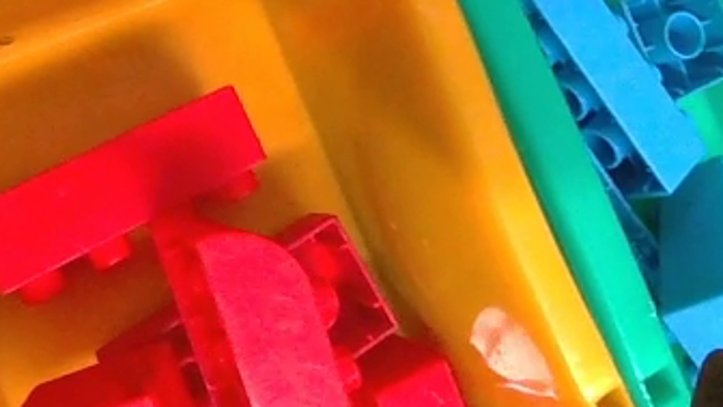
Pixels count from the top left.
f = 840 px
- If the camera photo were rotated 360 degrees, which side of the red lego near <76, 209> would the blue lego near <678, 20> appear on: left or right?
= right
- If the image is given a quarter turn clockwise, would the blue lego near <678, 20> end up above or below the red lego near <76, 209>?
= below
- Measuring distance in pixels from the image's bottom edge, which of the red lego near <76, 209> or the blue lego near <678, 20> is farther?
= the blue lego
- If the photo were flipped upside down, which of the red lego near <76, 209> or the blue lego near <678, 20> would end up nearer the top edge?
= the red lego
